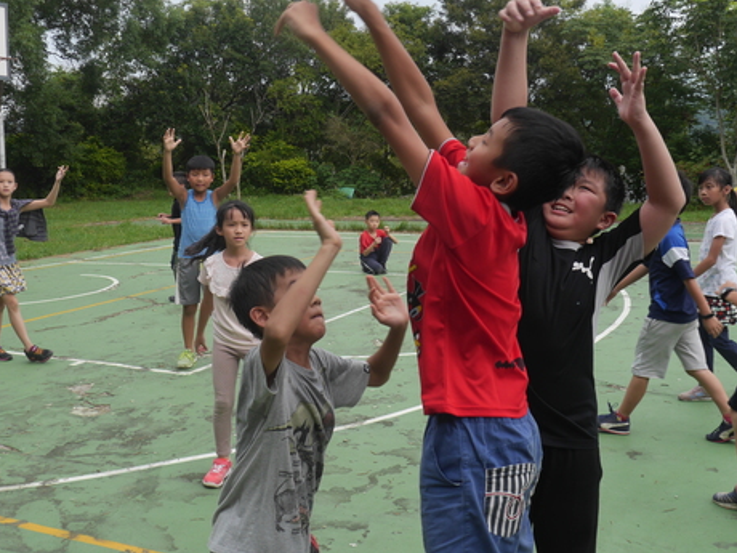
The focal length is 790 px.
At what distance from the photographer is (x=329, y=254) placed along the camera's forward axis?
6.76 feet

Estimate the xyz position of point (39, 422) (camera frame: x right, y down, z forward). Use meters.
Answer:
(-2.22, 0.98, 5.27)

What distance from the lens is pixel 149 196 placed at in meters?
32.6

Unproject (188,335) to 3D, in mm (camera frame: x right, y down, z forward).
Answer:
(-1583, 518, 6861)

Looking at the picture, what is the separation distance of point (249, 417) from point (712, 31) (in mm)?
22391

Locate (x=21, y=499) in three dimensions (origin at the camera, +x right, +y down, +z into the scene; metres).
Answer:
(-1.79, 1.14, 4.03)

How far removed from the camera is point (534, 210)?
220 centimetres

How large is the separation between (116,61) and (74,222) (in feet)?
31.2

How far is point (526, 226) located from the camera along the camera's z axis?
205 centimetres

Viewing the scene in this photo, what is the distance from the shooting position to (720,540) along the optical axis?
11.9 ft

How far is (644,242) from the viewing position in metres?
2.28

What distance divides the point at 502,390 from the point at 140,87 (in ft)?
118

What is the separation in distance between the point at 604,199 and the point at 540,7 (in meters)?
0.58

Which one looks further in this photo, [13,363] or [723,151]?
[723,151]

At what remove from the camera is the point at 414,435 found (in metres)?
5.03

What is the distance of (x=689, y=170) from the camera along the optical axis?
2415 centimetres

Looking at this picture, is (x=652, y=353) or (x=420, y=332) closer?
(x=420, y=332)

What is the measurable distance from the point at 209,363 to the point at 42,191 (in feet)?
93.7

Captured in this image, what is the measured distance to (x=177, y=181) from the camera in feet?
20.8

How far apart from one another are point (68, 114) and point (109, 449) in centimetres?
3039

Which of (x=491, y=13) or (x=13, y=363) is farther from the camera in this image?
(x=491, y=13)

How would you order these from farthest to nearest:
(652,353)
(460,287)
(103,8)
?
(103,8) → (652,353) → (460,287)

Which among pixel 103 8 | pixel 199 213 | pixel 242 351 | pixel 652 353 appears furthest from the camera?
pixel 103 8
